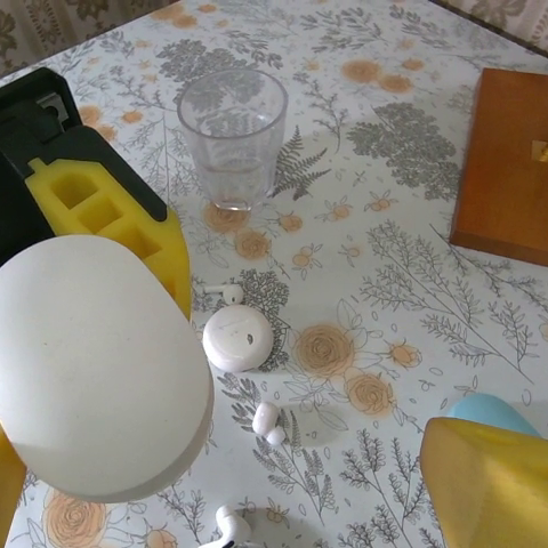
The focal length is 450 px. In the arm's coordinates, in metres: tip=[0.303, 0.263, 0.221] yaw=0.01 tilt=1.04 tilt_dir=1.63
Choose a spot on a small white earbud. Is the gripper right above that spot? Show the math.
Small white earbud: at (266, 416)
Where the gripper would land: (223, 443)
Error right in the picture ≈ 0.014 m
Error up in the picture ≈ 0.061 m
Picture right, in the arm's axes = (cos(yaw), sin(yaw)) = (cos(0.01), sin(0.01)) = (1.000, 0.010)
Picture up, in the arm's axes = (-sin(yaw), cos(yaw)) = (-0.010, 1.000)
Move = error right × picture right + error up × picture up = 0.014 × (1.000, 0.010) + 0.061 × (-0.010, 1.000) = (0.013, 0.061) m
Target = tip + move = (0.303, 0.263) + (0.013, 0.061) = (0.316, 0.324) m
Distance to move = √(0.013² + 0.061²) = 0.062 m
Lined up (within 0.02 m)? 0.062 ≥ 0.02, so no
